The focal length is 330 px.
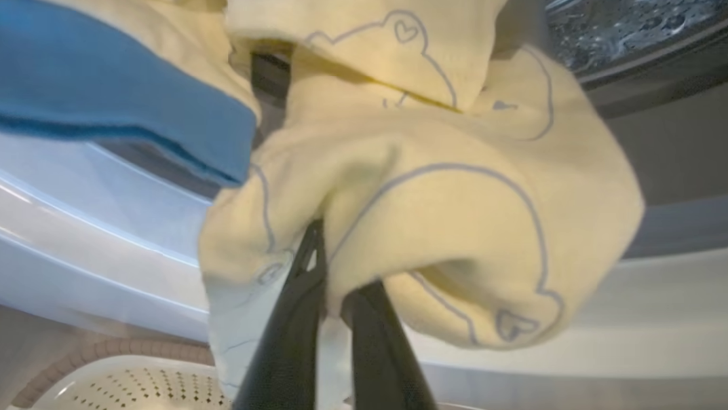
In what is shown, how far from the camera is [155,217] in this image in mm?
148

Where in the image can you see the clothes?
(445, 216)

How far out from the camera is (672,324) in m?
0.147

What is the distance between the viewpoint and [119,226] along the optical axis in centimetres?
14.6

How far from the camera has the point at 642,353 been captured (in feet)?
0.513

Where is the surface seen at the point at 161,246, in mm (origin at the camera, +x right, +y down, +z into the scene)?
(-99, 21, 155)

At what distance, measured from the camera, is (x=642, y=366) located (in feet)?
0.520

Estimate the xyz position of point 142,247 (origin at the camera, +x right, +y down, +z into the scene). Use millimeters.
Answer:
(-107, 21, 153)

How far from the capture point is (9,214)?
130 mm

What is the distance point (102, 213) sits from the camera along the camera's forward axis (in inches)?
5.55

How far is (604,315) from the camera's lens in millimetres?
155
